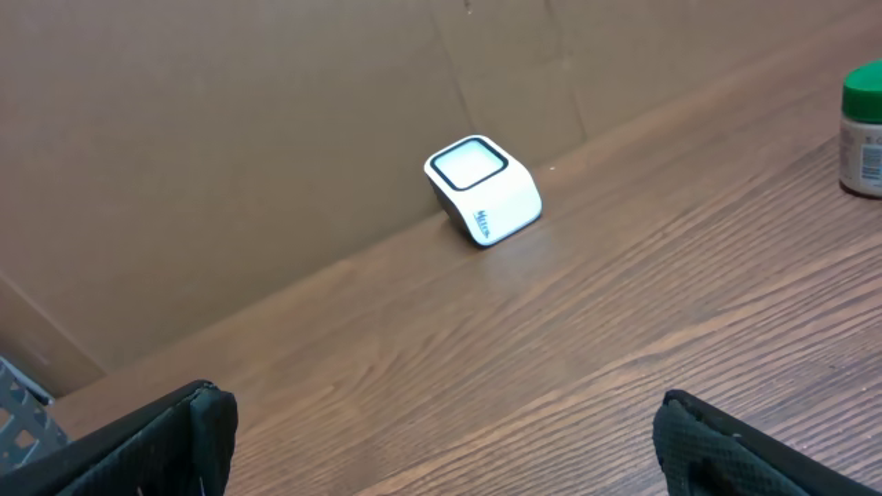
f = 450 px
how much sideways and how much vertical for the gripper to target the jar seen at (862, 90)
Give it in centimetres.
28.6 cm right, 3.6 cm up.

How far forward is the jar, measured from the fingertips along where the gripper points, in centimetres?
24.9 cm.

